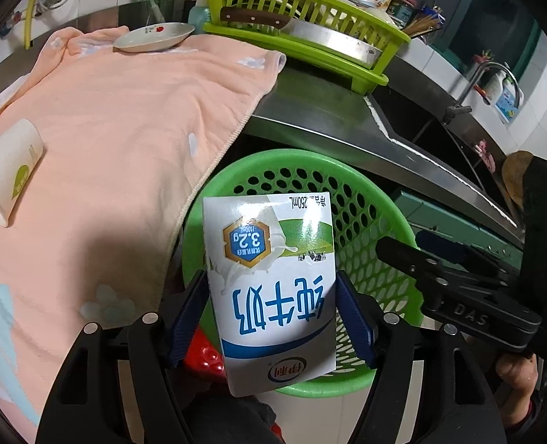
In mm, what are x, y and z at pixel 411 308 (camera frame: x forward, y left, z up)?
(205, -159, -101)

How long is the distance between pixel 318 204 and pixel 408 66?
30.71 inches

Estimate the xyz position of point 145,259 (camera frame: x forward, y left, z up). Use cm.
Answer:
(14.1, 9.3, -2.8)

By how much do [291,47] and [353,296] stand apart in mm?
408

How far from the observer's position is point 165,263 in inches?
6.45

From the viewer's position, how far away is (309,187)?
0.308 metres

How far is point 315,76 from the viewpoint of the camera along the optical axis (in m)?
0.374

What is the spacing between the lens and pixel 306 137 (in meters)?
0.260

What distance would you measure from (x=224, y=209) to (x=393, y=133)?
36.1cm

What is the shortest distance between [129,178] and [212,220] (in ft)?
0.343

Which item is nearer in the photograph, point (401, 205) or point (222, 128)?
point (222, 128)

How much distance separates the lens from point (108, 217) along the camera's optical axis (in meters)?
0.124

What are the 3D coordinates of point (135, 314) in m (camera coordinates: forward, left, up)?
(0.120, 0.094, -0.064)

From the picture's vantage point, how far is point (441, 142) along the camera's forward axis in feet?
1.856

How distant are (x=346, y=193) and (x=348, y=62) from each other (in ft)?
0.864

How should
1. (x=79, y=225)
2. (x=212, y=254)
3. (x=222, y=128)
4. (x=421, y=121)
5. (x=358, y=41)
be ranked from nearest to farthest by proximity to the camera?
(x=212, y=254) → (x=79, y=225) → (x=222, y=128) → (x=358, y=41) → (x=421, y=121)

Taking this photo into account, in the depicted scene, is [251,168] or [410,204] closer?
[251,168]

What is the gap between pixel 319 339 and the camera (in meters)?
0.105

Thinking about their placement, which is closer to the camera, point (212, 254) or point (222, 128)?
point (212, 254)

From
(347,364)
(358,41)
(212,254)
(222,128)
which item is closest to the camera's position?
(212,254)

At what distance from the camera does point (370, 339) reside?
0.067m

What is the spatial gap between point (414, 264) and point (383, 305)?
0.169 m

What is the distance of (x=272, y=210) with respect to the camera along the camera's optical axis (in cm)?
9.9
